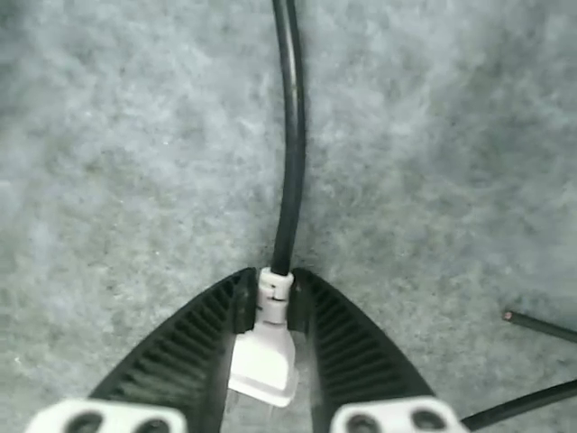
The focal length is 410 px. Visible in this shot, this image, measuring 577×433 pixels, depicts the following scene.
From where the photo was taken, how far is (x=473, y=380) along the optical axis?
134mm

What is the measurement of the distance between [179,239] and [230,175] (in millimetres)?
26

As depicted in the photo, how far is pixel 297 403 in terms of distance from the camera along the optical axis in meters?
0.142

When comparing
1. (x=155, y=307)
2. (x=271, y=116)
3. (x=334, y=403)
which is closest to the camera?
(x=334, y=403)

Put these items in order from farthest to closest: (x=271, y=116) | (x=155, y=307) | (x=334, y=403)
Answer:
(x=155, y=307) → (x=271, y=116) → (x=334, y=403)

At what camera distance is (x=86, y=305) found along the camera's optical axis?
131mm

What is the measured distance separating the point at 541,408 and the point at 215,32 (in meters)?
0.155

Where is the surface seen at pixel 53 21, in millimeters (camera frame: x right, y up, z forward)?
(-58, 48, 102)

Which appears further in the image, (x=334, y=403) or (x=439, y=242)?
(x=439, y=242)

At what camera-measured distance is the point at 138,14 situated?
101 millimetres

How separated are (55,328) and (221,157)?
0.082 metres

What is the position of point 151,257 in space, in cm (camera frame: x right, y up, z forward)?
(-4.0, -1.4, 12.4)

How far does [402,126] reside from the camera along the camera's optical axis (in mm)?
107

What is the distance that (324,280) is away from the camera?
0.120m

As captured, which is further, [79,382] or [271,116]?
[79,382]

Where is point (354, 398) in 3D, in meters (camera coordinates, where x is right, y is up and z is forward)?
(0.014, -0.037, 0.082)

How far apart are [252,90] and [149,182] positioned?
3.9 centimetres

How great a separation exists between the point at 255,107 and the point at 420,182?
0.049 m

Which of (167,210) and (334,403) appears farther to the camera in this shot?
(167,210)

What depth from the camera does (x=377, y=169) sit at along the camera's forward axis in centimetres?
11.2

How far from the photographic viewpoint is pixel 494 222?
11.5 centimetres

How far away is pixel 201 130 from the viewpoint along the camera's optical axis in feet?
0.361

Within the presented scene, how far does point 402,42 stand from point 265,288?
7.4 cm
